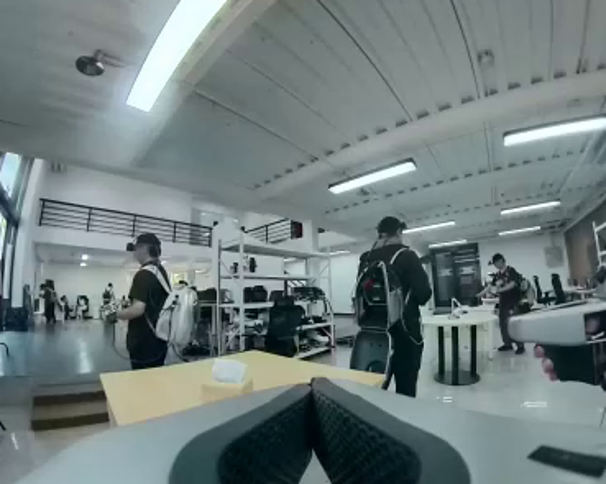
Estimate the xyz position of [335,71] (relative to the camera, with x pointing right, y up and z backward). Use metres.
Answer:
(0.254, 1.360, -1.773)

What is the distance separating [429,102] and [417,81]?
0.329 metres

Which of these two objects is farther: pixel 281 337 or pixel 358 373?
pixel 281 337

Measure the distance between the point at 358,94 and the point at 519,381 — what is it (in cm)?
346.3

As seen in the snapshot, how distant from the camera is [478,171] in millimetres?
3337

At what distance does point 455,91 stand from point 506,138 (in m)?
0.688

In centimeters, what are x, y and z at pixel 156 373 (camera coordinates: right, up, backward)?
(-75.2, -65.9, -105.8)

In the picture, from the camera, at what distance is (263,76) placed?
179.3 cm

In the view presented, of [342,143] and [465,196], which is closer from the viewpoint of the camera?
[342,143]

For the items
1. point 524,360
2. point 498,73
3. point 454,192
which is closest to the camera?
point 498,73

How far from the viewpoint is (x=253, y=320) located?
310.4 centimetres

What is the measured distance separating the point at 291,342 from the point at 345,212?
3184mm

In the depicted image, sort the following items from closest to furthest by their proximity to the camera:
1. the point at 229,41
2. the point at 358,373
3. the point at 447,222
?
the point at 358,373
the point at 229,41
the point at 447,222

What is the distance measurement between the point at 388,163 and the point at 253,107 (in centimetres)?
187.4

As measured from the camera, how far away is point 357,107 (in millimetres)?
2191

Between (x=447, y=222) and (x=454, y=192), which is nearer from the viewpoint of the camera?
(x=454, y=192)

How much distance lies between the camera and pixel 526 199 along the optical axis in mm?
4270

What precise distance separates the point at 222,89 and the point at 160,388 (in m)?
2.160

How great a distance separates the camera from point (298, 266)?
6.617 m

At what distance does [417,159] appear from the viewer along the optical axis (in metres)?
3.130

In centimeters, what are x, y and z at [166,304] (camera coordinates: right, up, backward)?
(-96.9, -43.0, -159.6)

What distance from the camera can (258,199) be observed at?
3.897 m

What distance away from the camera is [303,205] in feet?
15.594
